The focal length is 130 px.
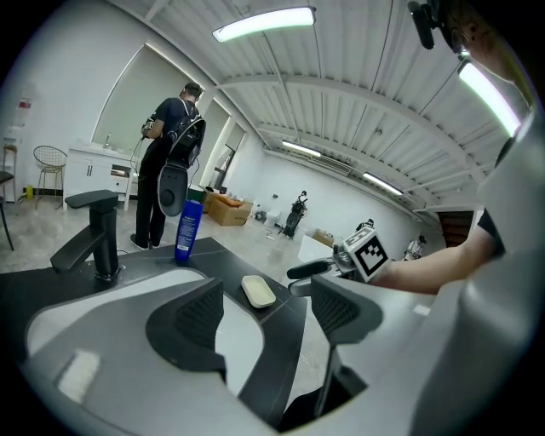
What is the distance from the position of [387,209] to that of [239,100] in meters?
5.59

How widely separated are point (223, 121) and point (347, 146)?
3.17 meters

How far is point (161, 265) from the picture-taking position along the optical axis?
278mm

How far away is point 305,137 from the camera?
3.00 metres

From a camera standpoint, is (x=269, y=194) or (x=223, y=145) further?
(x=269, y=194)

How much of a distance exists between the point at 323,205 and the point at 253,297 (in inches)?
174.30

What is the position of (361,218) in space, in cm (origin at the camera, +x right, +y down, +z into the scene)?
(314.8, 9.6, 387.6)

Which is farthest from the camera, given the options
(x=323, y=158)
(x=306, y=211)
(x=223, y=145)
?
(x=306, y=211)

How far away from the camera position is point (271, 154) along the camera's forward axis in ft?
15.54

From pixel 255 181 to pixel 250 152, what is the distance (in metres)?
1.19

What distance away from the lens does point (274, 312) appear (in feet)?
1.02

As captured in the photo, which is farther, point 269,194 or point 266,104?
point 269,194

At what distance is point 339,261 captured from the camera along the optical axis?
0.23 metres

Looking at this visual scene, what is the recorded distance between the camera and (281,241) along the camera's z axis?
3.43m

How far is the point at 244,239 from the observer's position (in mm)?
2546

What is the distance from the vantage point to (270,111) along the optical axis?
8.864 ft

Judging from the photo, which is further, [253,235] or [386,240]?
[386,240]

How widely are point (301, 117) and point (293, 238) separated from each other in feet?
11.36

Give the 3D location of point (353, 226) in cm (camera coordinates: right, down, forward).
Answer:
(288.9, 36.1, 396.2)

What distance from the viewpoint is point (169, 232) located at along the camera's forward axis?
156.2cm

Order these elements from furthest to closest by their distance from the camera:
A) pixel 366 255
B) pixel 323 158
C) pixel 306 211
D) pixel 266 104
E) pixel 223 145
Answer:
pixel 306 211 > pixel 323 158 > pixel 223 145 > pixel 266 104 > pixel 366 255

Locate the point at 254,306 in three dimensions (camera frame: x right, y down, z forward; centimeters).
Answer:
(-4.1, 23.8, 29.5)

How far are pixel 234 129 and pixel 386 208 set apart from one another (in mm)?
5595
